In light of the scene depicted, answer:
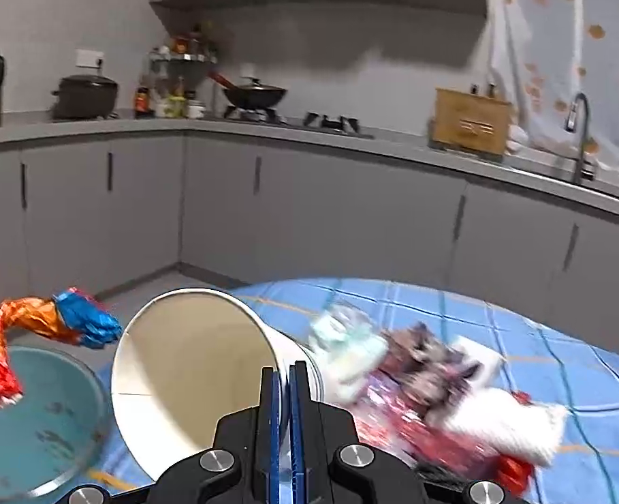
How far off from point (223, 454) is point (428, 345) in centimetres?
34.2

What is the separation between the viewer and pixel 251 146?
5.626ft

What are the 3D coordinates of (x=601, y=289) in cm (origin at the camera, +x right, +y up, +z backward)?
(106.4, -12.0, -125.4)

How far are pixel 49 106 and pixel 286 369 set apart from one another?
2100mm

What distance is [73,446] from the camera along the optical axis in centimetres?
38.8

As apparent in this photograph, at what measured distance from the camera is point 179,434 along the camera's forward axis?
0.144m

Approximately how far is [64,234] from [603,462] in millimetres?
1605

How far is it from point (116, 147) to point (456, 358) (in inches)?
60.00

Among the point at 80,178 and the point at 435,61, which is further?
the point at 435,61

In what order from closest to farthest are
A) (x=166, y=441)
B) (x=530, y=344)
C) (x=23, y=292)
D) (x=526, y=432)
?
(x=166, y=441), (x=526, y=432), (x=530, y=344), (x=23, y=292)

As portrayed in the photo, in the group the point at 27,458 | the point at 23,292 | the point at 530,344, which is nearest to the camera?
the point at 27,458

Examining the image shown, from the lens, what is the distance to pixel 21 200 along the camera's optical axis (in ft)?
3.760

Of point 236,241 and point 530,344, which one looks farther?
point 236,241

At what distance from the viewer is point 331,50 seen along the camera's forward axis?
2020mm

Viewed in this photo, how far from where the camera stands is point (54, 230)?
1309 mm

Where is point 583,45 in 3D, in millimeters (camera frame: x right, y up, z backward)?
(1367, 1024, -1569)

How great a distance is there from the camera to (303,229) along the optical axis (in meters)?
1.706

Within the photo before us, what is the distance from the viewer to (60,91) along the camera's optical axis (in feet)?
4.902

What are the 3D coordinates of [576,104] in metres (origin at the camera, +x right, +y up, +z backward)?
(1.102, 0.609, -1.399)

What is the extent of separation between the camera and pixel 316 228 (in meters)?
1.681

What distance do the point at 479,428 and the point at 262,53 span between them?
7.542 ft

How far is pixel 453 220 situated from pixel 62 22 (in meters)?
1.958

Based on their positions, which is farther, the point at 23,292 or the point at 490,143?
the point at 490,143
